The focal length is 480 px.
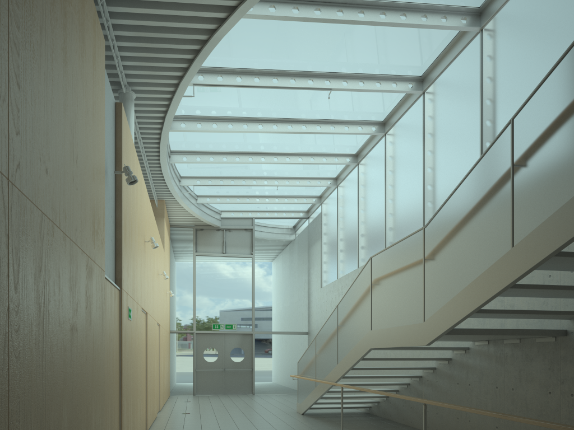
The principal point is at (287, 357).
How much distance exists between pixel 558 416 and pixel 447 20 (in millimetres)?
5524

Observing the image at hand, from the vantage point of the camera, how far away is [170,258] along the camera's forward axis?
1580cm

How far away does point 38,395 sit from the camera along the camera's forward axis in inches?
96.0

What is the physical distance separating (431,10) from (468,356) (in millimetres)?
4795

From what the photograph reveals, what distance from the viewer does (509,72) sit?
6.07 metres

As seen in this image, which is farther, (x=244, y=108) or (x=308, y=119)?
(x=308, y=119)

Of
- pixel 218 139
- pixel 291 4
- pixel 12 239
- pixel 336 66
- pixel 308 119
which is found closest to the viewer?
pixel 12 239

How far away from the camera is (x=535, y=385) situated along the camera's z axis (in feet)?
18.3

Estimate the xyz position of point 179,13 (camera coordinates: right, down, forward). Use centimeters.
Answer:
(-125, -400, 554)

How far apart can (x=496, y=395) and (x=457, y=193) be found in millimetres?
3022

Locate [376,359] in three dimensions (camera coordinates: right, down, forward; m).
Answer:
(1.34, 0.03, 7.15)

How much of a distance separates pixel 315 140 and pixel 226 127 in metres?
2.28

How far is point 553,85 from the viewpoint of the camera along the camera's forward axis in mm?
3205

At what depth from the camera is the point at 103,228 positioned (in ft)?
13.8

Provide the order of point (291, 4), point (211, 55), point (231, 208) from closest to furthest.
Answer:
point (291, 4), point (211, 55), point (231, 208)

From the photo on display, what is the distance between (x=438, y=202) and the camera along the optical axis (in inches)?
309

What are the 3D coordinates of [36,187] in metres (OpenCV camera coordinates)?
(-1.26, -0.86, 2.40)

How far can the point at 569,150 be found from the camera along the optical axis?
3071 millimetres

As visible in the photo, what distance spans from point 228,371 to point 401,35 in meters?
11.2

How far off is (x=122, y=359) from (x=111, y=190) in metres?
1.81

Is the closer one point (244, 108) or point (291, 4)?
point (291, 4)

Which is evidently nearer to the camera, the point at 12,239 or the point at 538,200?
the point at 12,239

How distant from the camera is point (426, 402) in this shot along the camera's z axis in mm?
4639
